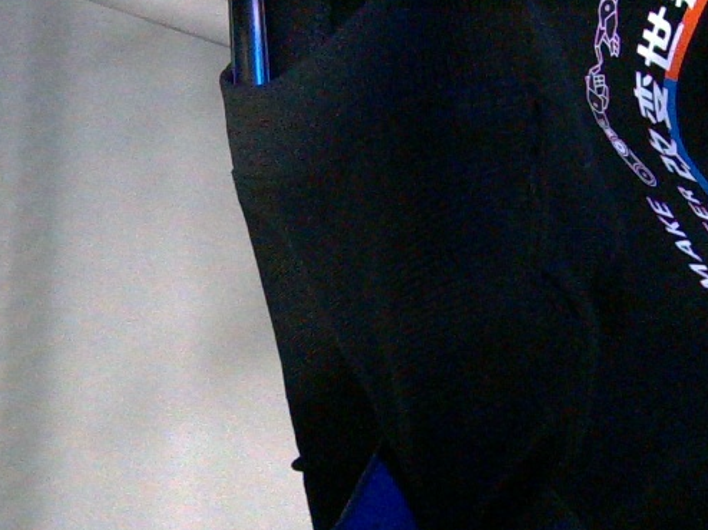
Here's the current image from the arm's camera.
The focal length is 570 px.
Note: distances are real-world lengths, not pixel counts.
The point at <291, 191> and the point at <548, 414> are 0.06 metres apart.
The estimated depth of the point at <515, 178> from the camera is 0.08 metres.
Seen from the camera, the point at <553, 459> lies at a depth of 0.07 metres.
